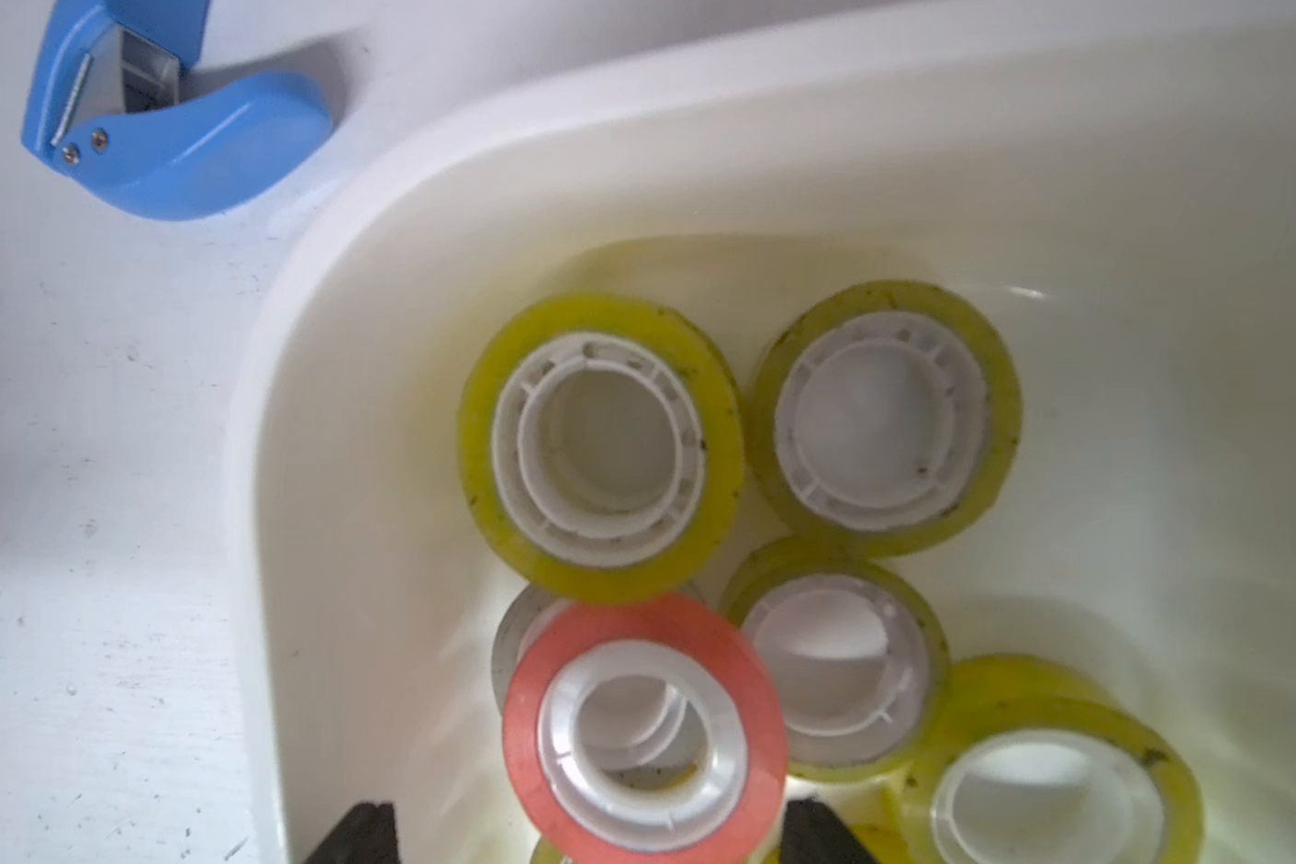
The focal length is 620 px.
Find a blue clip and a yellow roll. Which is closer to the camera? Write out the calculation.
Blue clip: at (168, 159), depth ≈ 12.8 cm
Yellow roll: at (608, 542), depth ≈ 10.8 cm
Comparison: 10.8 < 12.8
Closer: yellow roll
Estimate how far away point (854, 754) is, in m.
0.12
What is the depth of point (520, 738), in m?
0.12
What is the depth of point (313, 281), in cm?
7.8
